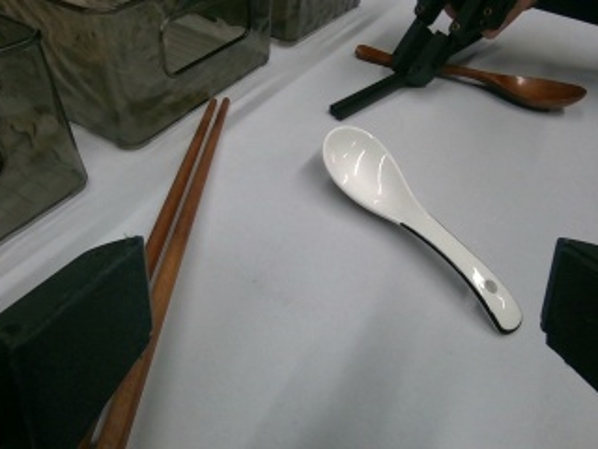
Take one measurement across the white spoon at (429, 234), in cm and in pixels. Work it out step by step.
Actual size ≈ 13.2 cm
Edges: (329, 134), (518, 323)
Size in pixels = sqrt((518 - 329)^2 + (323 - 134)^2) = 267 px
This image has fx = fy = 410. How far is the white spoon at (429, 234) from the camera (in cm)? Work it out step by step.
Distance from the camera = focal length * actual size / size in pixels = 410 * 13.2 / 267 = 20.3 cm
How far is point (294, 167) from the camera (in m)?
0.24
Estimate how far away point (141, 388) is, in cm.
14.0
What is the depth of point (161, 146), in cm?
23.6
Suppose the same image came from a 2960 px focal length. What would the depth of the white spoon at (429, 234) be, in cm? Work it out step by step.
Distance from the camera = focal length * actual size / size in pixels = 2960 * 13.2 / 267 = 146.3 cm
